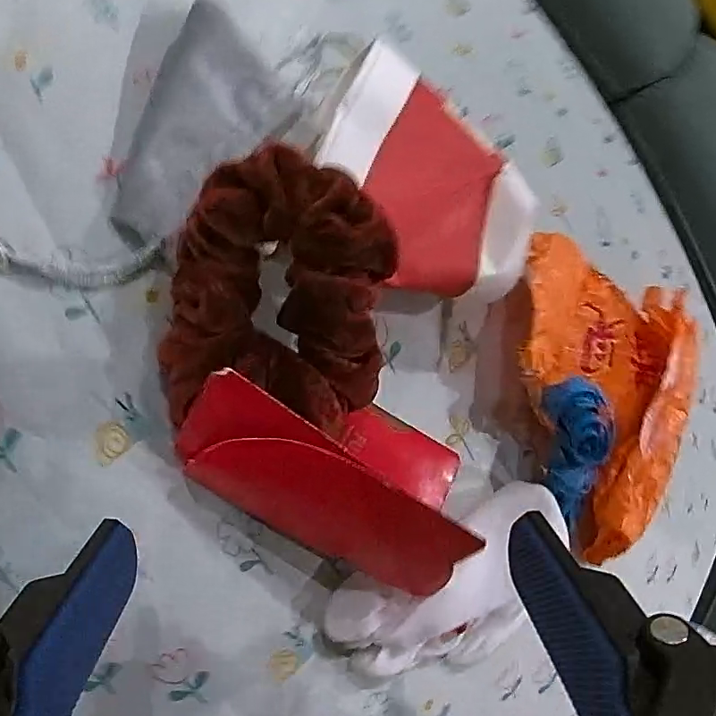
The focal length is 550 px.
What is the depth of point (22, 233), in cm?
14.9
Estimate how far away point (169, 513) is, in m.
0.16
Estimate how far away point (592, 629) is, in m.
0.07
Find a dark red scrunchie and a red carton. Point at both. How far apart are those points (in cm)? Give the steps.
Dark red scrunchie: at (273, 193), depth ≈ 14.2 cm
Red carton: at (363, 500), depth ≈ 14.5 cm
Offset in the image plane ≈ 8.6 cm
Depth offset = 14.5 - 14.2 = 0.3 cm
Straight-line distance = sqrt(offset in the image plane^2 + depth offset^2) = sqrt(8.6^2 + 0.3^2) = 8.6 cm
